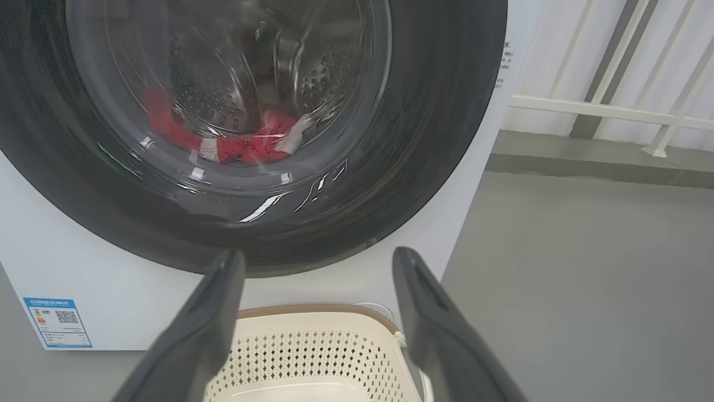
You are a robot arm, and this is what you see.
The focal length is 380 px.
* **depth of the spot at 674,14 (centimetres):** 131
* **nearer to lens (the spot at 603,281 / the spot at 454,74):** spot at 454,74
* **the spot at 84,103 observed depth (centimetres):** 34
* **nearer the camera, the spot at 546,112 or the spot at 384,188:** spot at 384,188
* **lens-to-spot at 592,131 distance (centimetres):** 156
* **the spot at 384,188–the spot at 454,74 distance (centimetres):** 13
